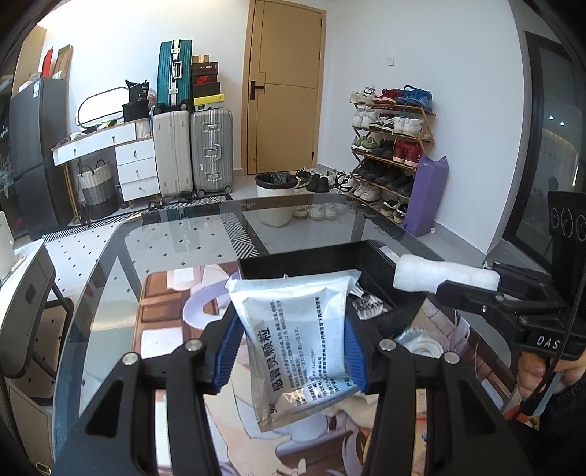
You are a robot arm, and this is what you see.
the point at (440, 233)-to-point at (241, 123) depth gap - 0.6 m.
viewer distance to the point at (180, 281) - 0.3 m.
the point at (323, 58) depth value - 2.0 m.
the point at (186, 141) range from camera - 1.5 m.
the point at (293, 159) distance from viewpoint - 2.6 m.
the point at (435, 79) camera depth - 1.1 m.
